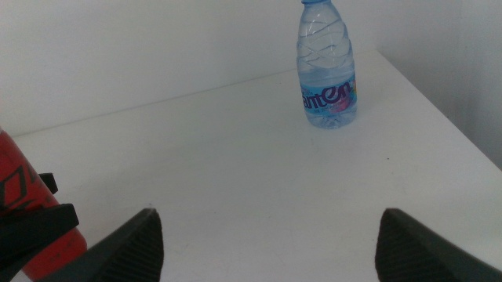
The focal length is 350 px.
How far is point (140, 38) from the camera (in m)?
0.572
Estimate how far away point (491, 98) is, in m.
0.553
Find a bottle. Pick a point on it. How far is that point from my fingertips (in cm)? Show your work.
Where the fingertips would meet: at (267, 238), depth ≈ 11.9 cm
Bottle: at (325, 59), depth ≈ 39.1 cm
Forward = object depth − fingertip depth = 39.1 − 11.9 = 27.2 cm
Right of the fingertips ≈ 8.0 cm
Down from the fingertips ≈ -12.4 cm
Distance = √(forward² + right² + down²) = √(27.2² + 8.0² + (-12.4)²) = 30.9 cm
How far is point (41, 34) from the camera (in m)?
0.557
